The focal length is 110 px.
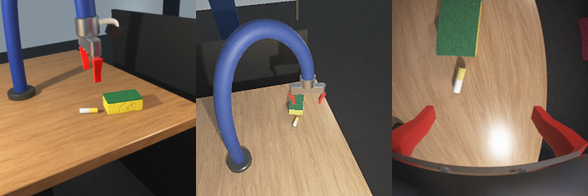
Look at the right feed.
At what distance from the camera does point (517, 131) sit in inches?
11.03

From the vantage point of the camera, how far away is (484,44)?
0.188m

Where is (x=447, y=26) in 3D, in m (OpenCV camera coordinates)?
(-0.063, -0.108, 0.138)

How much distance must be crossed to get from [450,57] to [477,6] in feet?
0.350

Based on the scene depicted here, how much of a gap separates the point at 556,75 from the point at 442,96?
1.203 meters

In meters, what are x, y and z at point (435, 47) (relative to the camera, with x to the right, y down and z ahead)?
(-0.104, -0.097, 0.184)

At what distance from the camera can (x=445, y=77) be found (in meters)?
0.211

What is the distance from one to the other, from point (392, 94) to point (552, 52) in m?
1.252

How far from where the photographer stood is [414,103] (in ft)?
0.763

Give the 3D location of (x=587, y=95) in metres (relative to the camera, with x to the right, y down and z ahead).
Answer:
(1.412, -0.016, 1.210)

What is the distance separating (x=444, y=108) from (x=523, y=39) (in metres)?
0.220

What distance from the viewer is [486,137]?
0.283 metres

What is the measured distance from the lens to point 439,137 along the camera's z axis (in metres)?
0.280

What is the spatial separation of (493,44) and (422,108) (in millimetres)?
213

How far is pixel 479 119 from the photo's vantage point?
0.844 feet

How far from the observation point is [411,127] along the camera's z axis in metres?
0.064

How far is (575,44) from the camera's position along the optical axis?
0.918 m

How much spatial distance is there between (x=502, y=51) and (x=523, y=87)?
8.6cm
